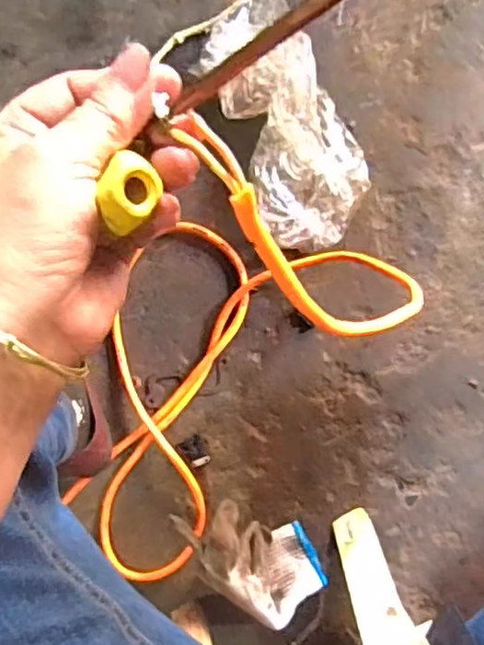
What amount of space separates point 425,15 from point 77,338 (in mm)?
580

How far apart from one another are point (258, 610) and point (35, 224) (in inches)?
19.94

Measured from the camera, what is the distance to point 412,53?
26.88 inches

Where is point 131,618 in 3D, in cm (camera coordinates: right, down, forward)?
(-6.5, 17.3, 34.9)

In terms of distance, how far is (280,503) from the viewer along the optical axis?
0.680m

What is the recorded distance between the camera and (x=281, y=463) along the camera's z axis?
685mm

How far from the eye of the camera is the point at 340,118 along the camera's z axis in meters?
0.686

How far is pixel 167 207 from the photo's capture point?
0.247 metres

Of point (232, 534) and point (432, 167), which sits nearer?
point (232, 534)

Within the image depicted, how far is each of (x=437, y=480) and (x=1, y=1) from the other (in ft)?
2.225

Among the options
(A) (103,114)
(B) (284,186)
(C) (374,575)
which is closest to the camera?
(A) (103,114)

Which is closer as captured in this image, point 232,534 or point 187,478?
point 232,534

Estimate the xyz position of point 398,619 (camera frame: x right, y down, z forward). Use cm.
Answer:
(12.7, 24.1, 49.2)

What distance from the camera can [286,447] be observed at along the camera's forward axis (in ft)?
2.245

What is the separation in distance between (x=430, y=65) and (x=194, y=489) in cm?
49.2

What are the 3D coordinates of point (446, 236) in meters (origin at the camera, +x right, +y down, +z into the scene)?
(0.207, -0.083, 0.677)

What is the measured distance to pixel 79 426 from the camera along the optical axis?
606 mm

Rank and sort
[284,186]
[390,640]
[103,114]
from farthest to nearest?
[284,186] → [390,640] → [103,114]

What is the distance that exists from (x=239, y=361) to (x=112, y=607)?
0.379 m

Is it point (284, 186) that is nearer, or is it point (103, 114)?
point (103, 114)

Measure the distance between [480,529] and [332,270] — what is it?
0.317 m

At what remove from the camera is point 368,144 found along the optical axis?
68.8 cm

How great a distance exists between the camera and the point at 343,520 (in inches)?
26.53
